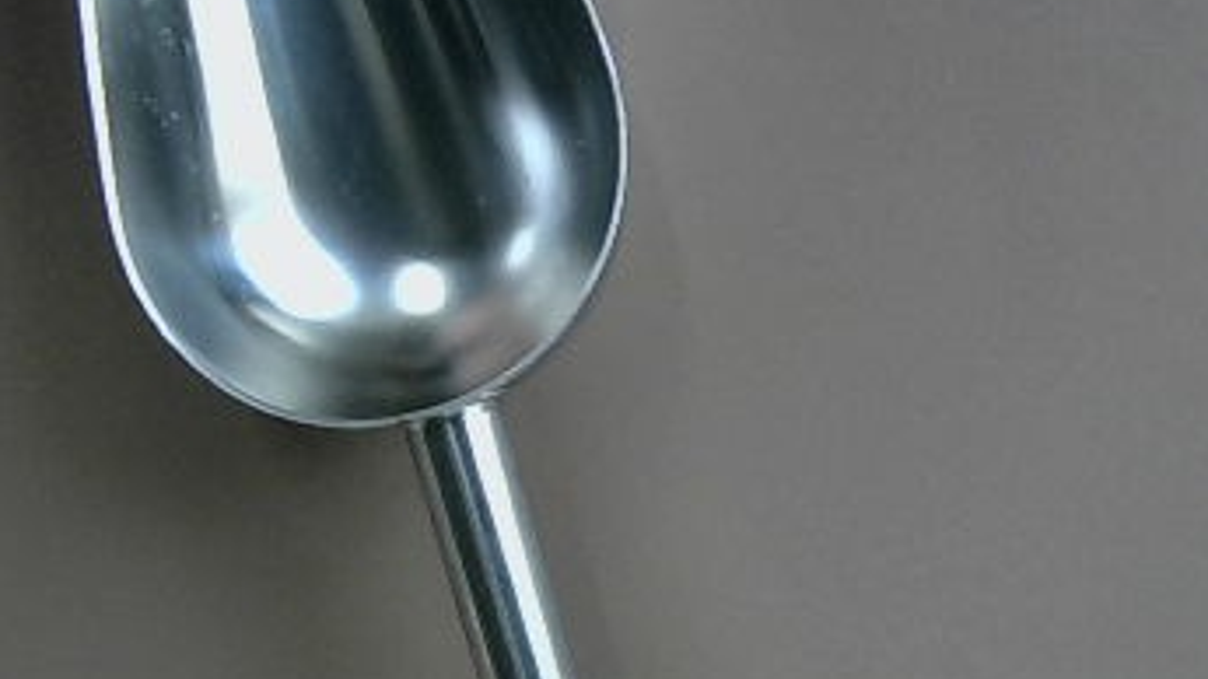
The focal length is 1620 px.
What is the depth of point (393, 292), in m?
0.317
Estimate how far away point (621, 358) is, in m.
0.340
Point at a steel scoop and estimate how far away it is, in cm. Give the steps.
Pixel: (344, 50)
Edges: (159, 325), (598, 278)
Size in pixels = √((598 - 159)² + (325 - 278)²) = 442 px
True size ≈ 8.2 cm
Distance from the camera = focal length × true size / size in pixels = 1620 × 8.2 / 442 = 30.1 cm
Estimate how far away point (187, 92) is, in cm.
30.5
